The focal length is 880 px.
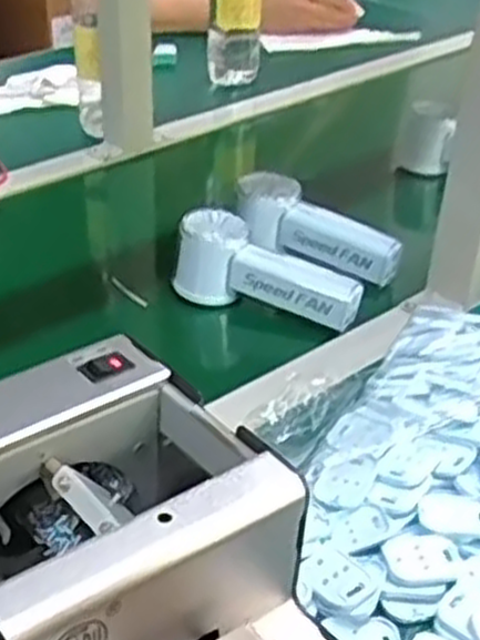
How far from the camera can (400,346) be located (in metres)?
0.620

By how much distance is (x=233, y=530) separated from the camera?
300mm

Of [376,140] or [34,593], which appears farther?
[376,140]

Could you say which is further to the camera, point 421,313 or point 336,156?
point 336,156

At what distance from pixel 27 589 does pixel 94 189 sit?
2.934 feet

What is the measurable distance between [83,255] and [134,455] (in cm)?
74.1

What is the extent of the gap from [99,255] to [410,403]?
635 mm

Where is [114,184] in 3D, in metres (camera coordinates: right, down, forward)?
(-0.150, -0.156, 1.080)

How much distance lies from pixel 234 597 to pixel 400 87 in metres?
0.982

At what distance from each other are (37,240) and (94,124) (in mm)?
159

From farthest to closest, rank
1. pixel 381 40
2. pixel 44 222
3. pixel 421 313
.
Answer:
pixel 381 40 > pixel 44 222 > pixel 421 313

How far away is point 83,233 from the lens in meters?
1.096

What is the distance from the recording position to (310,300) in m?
0.692

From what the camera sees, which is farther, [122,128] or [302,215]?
[122,128]

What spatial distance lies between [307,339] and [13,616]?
0.490 meters

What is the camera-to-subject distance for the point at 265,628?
1.089 ft

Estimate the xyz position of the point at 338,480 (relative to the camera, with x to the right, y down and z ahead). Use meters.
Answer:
(0.057, 0.093, 0.509)

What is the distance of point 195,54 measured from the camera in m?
1.409

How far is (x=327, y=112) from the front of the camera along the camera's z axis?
1299 mm

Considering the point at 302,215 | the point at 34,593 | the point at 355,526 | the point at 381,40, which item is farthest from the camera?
the point at 381,40

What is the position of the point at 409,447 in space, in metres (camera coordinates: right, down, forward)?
(0.099, 0.076, 0.527)

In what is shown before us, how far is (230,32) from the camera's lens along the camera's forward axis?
1.256 metres

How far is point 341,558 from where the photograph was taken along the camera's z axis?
0.461 m
